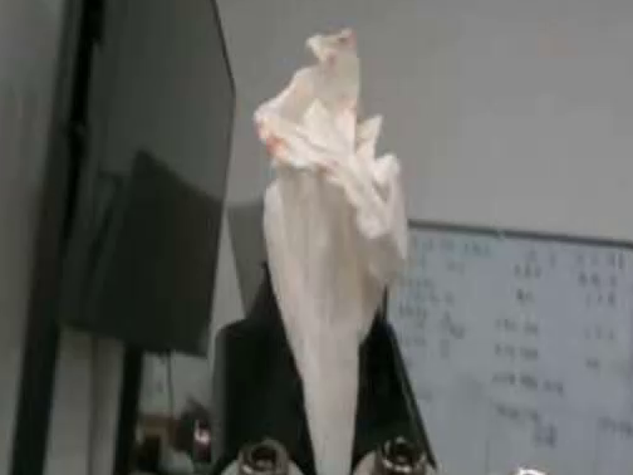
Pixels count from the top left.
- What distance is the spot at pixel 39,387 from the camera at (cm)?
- I'd say 82.3 cm.
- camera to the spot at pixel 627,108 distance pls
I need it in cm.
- Estimated at 284.5 cm.
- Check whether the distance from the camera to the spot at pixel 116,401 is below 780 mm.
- no
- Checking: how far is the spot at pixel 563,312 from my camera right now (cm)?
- About 278.5 cm.
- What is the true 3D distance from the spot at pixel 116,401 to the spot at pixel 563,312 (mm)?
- Approximately 2072 mm.
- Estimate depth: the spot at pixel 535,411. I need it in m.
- Roughly 2.794 m.
